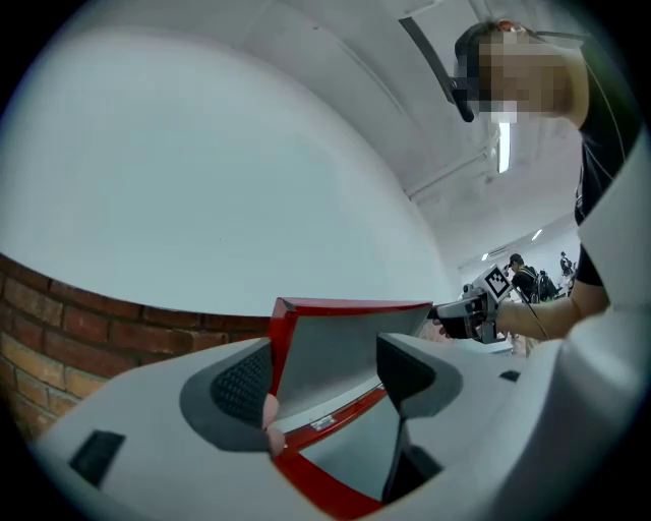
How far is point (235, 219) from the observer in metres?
0.221

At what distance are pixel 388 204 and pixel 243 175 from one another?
0.877 m

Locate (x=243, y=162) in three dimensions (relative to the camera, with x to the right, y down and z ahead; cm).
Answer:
(-17.1, -20.5, 26.5)

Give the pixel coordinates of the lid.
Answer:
(346,336)

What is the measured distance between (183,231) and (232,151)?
21.2 cm

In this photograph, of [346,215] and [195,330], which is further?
[346,215]

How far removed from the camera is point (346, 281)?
353 millimetres

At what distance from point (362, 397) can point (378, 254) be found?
19.48 inches

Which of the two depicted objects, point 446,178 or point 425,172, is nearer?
point 446,178

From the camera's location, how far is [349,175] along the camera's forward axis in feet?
2.041

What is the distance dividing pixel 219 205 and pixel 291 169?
22.9 cm

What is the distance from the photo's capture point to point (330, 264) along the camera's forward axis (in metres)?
0.336

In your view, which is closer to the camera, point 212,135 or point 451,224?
point 212,135

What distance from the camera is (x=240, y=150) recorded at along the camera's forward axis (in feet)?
0.878

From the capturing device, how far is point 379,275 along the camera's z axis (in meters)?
0.482

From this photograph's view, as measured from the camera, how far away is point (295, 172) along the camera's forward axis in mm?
368

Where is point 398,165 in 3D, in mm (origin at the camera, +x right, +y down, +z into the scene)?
(967, -1277, 1752)

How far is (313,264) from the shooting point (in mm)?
304
